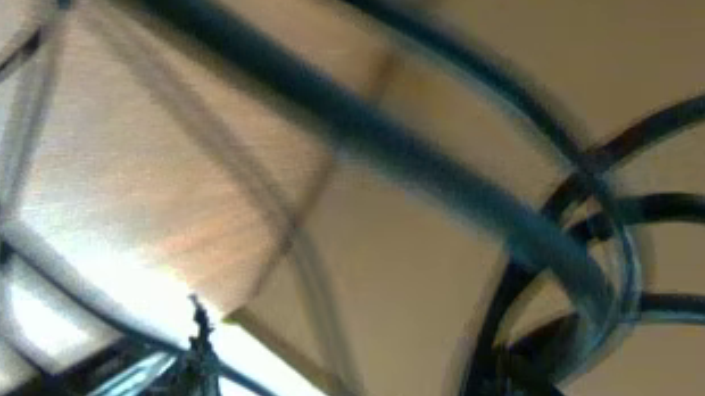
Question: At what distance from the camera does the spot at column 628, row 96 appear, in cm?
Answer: 78.2 cm.

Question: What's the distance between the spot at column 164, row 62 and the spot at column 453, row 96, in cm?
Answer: 53.5 cm.

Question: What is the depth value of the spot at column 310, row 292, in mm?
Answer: 904 mm.

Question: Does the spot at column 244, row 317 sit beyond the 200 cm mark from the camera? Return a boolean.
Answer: False

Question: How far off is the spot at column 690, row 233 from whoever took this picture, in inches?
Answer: 30.5 in.

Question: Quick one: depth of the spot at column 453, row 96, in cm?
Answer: 83.9 cm.

